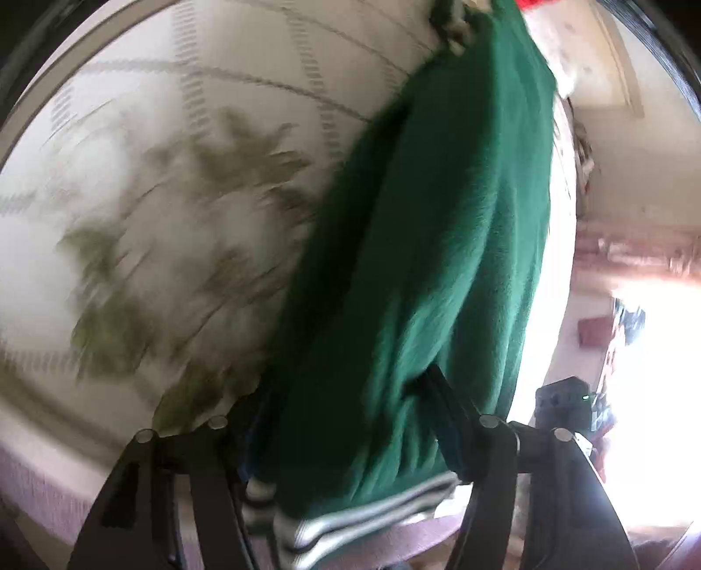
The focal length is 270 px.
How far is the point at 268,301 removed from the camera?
4.42 inches

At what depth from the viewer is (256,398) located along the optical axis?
0.291ft

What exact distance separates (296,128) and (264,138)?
0.017 m

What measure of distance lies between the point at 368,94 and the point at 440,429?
174 millimetres

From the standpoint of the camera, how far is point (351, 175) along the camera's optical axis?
0.125m

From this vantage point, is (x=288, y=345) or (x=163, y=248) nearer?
(x=163, y=248)

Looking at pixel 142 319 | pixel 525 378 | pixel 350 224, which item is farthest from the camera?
pixel 525 378

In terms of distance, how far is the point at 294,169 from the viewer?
108 mm

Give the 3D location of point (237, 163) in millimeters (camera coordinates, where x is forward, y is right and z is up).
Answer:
(92, -48, 54)

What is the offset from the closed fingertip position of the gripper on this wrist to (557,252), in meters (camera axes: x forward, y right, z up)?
(0.330, 0.452, 0.134)

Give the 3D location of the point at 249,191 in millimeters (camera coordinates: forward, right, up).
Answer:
(98, -42, 43)

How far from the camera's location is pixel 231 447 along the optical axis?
0.218 feet

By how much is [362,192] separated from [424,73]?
0.368 ft

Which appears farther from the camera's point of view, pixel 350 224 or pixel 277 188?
pixel 350 224

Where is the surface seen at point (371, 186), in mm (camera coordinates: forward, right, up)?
(128, 9, 57)

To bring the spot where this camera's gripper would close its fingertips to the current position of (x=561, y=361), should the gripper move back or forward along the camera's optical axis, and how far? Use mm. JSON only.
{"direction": "forward", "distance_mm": 1016}

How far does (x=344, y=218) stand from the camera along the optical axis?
12.4cm

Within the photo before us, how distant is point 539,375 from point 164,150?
0.730 m

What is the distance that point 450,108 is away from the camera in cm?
10.2

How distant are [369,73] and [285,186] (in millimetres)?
99

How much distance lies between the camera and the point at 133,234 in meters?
0.072

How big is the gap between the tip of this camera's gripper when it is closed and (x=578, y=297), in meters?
1.813

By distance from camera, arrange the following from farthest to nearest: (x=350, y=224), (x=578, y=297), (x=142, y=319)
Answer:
(x=578, y=297), (x=350, y=224), (x=142, y=319)

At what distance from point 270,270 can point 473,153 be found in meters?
0.102

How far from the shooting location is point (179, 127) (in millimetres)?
73

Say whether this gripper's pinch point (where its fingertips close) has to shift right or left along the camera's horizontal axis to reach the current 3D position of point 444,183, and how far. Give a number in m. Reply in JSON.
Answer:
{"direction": "right", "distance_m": 0.037}

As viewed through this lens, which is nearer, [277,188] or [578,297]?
[277,188]
